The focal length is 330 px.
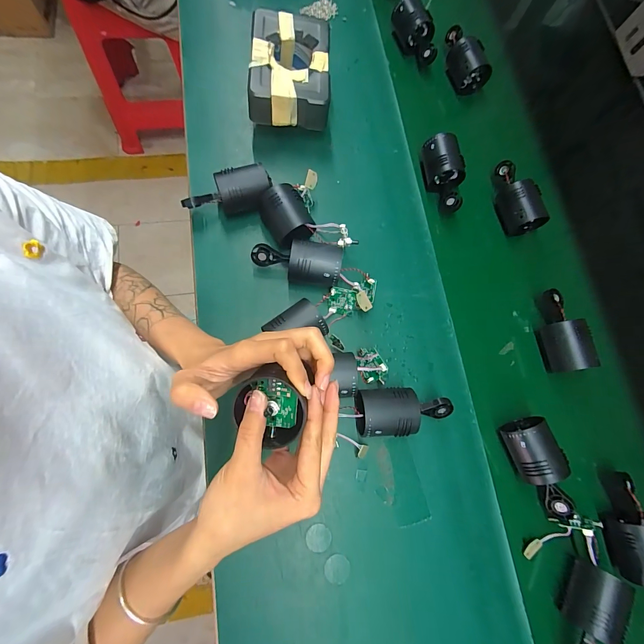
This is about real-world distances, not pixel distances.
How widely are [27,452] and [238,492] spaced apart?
0.420ft

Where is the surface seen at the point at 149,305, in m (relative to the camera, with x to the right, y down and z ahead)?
(-0.186, -0.018, 0.353)

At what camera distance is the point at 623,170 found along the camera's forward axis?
2.433 ft

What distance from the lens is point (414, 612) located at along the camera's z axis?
370 millimetres

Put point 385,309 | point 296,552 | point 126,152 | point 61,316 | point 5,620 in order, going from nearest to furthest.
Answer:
point 5,620 → point 61,316 → point 296,552 → point 385,309 → point 126,152

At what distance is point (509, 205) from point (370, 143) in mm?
237

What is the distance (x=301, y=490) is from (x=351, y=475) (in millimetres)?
191

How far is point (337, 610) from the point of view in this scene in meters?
0.361

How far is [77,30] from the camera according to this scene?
971 millimetres

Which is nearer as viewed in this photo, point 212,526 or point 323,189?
point 212,526

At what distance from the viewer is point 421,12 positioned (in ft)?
1.817

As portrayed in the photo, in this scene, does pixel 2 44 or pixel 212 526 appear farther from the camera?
pixel 2 44

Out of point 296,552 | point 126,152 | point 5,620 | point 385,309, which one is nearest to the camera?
point 5,620

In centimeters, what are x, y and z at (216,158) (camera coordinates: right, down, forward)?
(-16.1, -24.8, 49.5)

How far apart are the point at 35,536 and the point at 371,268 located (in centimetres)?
41.5

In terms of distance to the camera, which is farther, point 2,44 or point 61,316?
point 2,44

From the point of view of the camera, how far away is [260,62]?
17.55 inches

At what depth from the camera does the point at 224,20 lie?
577mm

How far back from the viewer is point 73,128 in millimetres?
1367

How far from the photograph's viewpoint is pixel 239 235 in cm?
46.2

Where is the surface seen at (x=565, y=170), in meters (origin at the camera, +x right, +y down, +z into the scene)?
(0.619, -0.385, 0.829)

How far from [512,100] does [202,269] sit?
3.470 feet

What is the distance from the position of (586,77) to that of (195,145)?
37.31 inches
